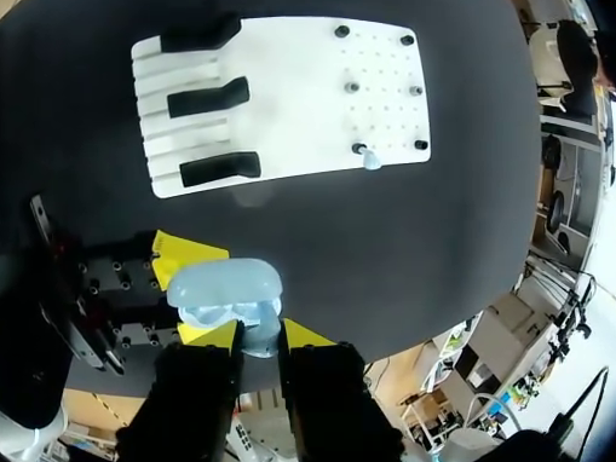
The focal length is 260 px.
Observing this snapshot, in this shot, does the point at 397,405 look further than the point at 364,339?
Yes

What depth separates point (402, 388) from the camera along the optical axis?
175.4cm

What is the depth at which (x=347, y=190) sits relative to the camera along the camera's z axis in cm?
26.3

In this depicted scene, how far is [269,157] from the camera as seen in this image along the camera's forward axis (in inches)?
8.82

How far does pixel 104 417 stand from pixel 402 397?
8.223 ft

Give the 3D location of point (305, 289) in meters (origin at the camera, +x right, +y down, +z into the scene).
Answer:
(-0.002, 0.069, 0.295)

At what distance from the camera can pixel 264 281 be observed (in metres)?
0.090

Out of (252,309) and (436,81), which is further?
(436,81)

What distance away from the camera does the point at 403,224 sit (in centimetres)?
30.0

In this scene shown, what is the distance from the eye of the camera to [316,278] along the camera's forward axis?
29.3cm

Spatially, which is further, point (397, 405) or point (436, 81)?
point (397, 405)

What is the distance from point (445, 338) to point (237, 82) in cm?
169.3

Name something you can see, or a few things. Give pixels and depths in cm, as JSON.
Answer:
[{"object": "open case", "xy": [224, 286], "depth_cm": 8.9}, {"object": "earbud", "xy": [259, 330], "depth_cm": 9.6}]

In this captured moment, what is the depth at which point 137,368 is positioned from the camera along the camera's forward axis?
277mm

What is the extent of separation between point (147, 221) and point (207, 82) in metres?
0.147

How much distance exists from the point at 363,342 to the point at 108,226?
1.236 ft

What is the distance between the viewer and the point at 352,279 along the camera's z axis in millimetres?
309

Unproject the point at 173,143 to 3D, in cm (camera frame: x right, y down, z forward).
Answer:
(-11.6, -7.8, 19.3)
